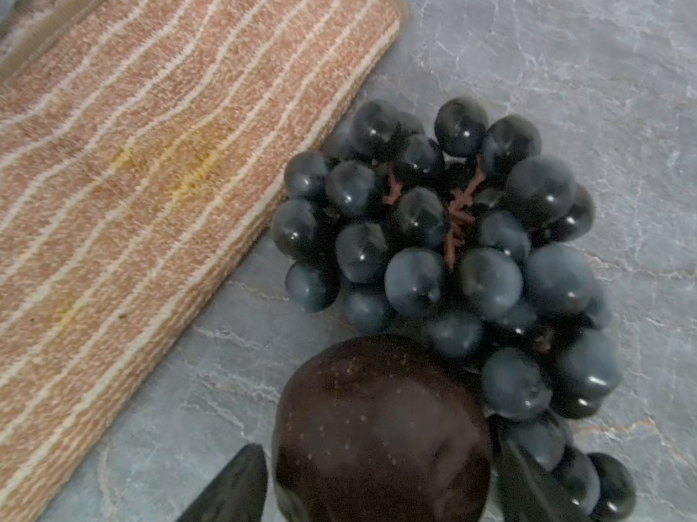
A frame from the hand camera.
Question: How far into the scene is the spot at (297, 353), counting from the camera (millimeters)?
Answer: 142 millimeters

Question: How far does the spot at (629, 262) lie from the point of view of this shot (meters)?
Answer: 0.155 meters

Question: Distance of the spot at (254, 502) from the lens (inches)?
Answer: 3.5 inches

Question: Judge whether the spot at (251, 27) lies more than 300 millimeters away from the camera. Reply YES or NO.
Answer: NO

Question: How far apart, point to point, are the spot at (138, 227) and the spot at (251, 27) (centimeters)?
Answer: 8.5 centimeters

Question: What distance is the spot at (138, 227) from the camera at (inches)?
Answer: 5.4 inches

